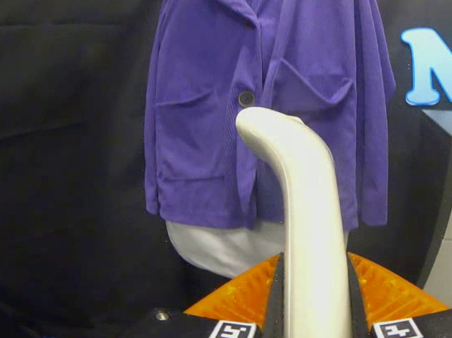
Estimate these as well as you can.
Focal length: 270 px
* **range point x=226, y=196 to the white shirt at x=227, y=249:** 113 millimetres
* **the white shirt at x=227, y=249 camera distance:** 435 millimetres
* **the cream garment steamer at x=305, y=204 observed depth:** 127 millimetres
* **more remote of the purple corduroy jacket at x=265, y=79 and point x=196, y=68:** point x=196, y=68
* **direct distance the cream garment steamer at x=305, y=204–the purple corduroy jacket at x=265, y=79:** 246 millimetres
